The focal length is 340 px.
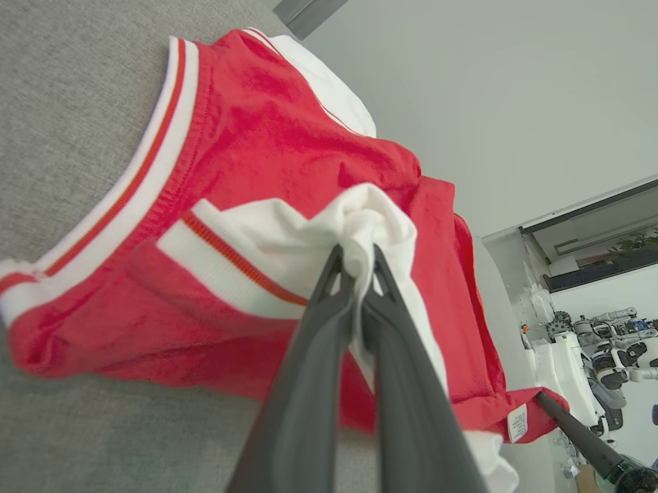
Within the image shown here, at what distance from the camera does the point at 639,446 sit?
8.217 ft

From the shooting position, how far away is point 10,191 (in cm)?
11.0

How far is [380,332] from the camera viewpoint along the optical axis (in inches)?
2.99

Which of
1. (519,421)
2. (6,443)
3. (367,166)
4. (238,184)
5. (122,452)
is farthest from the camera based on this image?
(519,421)

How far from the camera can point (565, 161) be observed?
89.1 centimetres

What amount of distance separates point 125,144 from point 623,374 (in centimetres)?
306.8

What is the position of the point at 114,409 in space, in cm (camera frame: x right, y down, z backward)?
(-7.3, 5.6, -11.6)

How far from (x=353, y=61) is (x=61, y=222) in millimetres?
667

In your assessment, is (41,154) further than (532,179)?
No

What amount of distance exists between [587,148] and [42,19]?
109.8 centimetres

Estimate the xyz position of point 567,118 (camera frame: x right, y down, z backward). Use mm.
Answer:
(579, -312, -764)

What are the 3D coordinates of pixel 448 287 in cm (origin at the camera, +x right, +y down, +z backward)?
(12.9, 4.5, -35.8)

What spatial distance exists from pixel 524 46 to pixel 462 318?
0.590m

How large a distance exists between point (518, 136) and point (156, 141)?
89.4 cm

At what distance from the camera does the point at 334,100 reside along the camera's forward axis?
0.973ft

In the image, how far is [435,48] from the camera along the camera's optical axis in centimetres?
62.9

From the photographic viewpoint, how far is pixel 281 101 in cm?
21.5

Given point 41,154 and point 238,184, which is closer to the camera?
point 41,154

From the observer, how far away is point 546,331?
3.005 m

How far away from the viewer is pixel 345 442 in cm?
18.9

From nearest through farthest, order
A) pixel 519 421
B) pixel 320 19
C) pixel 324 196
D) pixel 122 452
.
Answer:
pixel 122 452 → pixel 324 196 → pixel 519 421 → pixel 320 19

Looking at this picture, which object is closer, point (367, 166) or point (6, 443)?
point (6, 443)

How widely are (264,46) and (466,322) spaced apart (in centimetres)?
32.2
